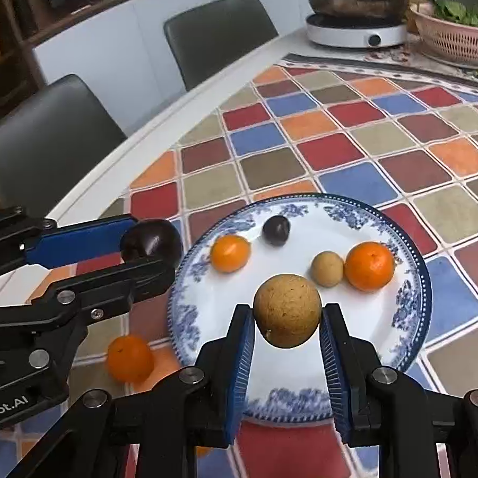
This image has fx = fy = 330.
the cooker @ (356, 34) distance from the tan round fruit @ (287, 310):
67 cm.
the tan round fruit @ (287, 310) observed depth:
10 cm.
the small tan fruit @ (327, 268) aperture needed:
3 cm.
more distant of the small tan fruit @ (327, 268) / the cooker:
The cooker.
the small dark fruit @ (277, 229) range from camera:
29 cm.
